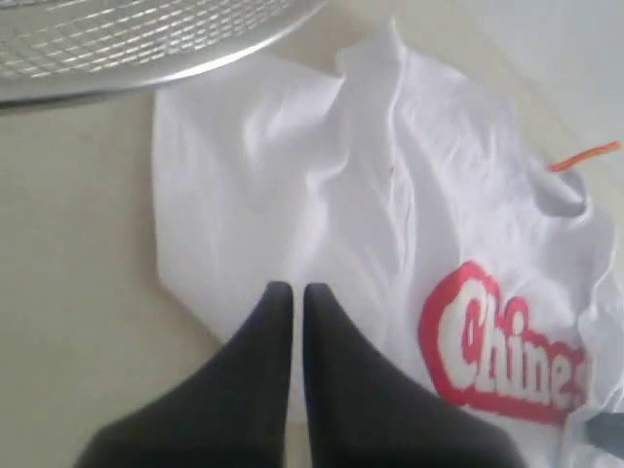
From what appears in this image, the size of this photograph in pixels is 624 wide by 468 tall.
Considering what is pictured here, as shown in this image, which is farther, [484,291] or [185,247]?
[484,291]

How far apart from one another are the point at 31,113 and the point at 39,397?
0.094 metres

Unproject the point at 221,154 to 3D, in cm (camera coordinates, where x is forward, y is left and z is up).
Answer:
(21.4, 3.9, 2.6)

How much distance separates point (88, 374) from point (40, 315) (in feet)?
0.083

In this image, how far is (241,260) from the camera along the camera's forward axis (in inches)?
8.28

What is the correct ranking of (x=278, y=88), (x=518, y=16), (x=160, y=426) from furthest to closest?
(x=518, y=16)
(x=278, y=88)
(x=160, y=426)

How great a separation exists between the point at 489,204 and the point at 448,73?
0.341 ft

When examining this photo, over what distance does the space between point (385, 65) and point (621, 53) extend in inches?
9.99

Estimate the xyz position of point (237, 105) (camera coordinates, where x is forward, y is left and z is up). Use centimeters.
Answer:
(22.5, 3.4, 5.0)

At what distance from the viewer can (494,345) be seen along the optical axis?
33.3 cm

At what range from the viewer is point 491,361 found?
1.078ft

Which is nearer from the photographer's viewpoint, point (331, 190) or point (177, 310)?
point (177, 310)

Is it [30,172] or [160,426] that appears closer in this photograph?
[160,426]

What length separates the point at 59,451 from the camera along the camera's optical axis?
0.152 meters

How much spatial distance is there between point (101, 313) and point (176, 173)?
0.062 metres

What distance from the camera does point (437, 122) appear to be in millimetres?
339

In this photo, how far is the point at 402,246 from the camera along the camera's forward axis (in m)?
0.283

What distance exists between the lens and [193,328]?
190 mm

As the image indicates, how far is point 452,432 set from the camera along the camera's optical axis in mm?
62

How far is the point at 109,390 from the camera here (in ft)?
0.543

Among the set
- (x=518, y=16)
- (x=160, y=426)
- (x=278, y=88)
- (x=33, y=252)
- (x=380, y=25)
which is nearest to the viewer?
(x=160, y=426)

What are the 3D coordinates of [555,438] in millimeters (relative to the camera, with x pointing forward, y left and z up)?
(367, -186, -171)

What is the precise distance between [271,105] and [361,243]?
0.087 metres
